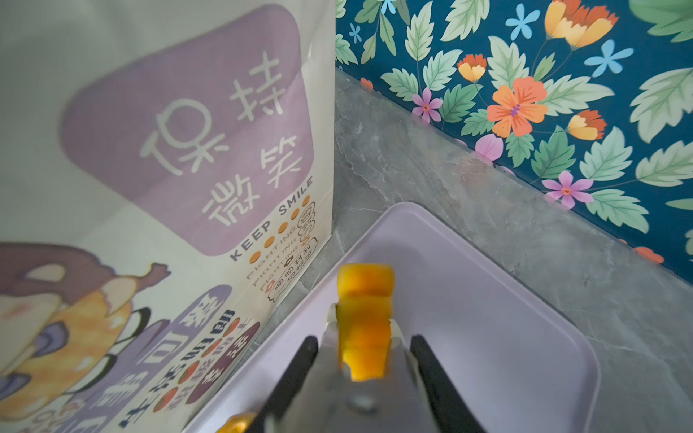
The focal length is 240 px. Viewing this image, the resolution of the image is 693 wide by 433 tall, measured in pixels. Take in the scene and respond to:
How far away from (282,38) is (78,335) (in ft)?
0.381

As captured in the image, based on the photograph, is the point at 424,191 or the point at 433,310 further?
the point at 424,191

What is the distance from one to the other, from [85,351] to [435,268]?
28.6 centimetres

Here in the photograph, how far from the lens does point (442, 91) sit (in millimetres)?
392

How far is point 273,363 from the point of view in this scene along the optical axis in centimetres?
23.9

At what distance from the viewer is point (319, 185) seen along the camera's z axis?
0.594ft

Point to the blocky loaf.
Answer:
(365, 287)

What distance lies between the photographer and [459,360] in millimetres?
251

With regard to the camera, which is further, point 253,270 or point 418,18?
point 418,18

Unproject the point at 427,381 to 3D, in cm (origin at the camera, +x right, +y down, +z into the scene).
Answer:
(2.1, 4.8, 7.3)

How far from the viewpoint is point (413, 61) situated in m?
0.391

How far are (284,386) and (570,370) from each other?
12.74 inches

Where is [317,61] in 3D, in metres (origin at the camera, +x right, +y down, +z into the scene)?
(-0.017, -0.061, 0.106)

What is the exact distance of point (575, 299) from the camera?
290mm

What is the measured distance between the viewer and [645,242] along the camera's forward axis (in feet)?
1.097

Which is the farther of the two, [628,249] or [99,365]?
[628,249]

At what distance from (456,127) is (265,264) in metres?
0.374

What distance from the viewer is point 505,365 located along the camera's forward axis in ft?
0.827
